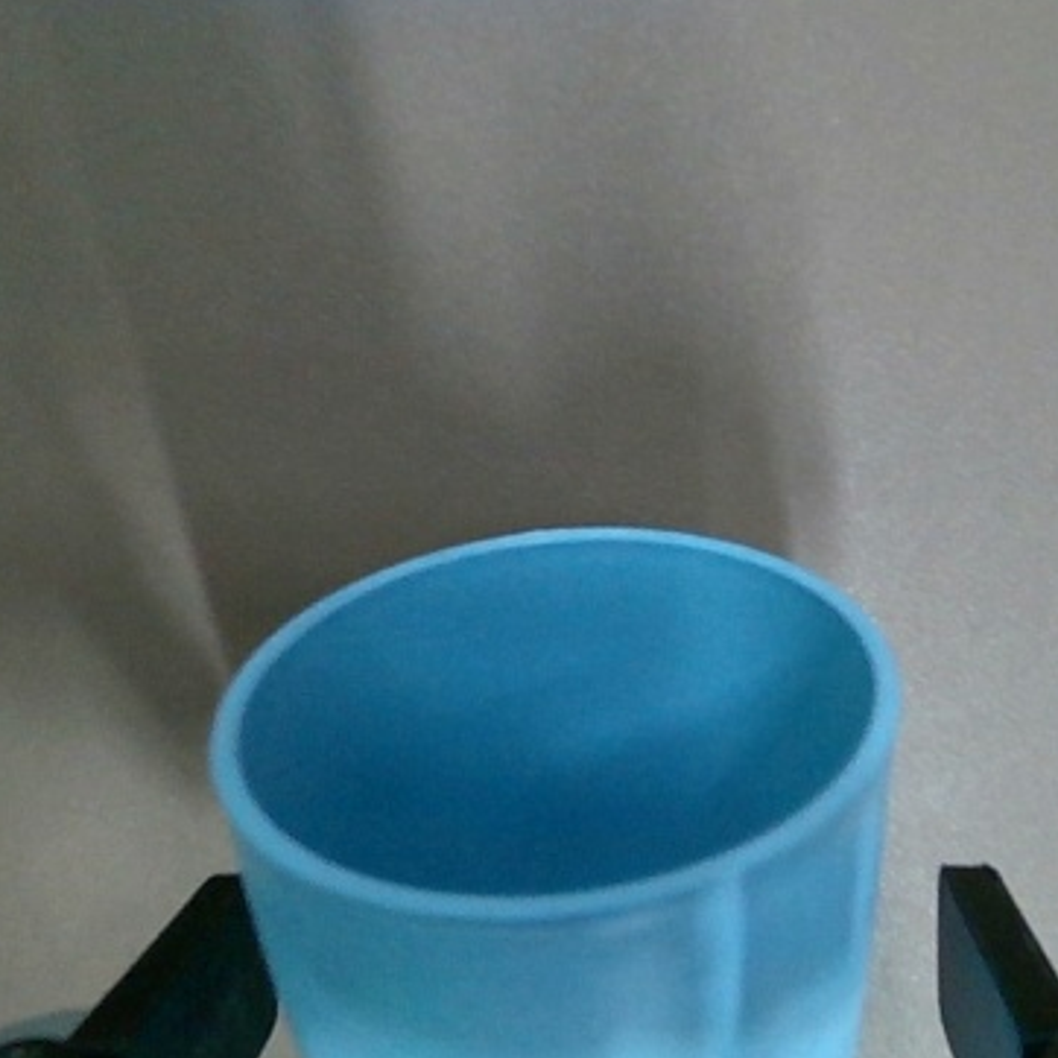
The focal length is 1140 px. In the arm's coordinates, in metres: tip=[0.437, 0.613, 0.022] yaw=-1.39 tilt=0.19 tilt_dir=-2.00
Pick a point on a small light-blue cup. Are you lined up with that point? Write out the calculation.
Small light-blue cup: at (547, 781)
Where the gripper would land: (607, 889)
Offset right in the image ≈ -0.008 m
Offset up in the image ≈ 0.016 m
Image right, in the arm's axes = (cos(yaw), sin(yaw)) = (cos(-1.39), sin(-1.39)) = (0.180, -0.984)
Image up, in the arm's axes = (-sin(yaw), cos(yaw)) = (0.984, 0.180)
Move = offset right · image right + offset up · image up = -0.008 · (0.180, -0.984) + 0.016 · (0.984, 0.180) = (0.014, 0.011) m
Target = tip + move = (0.437, 0.613) + (0.014, 0.011) = (0.451, 0.624) m
Distance to move = √(0.014² + 0.011²) = 0.018 m
Lined up (within 0.02 m)? 0.018 < 0.02, so yes
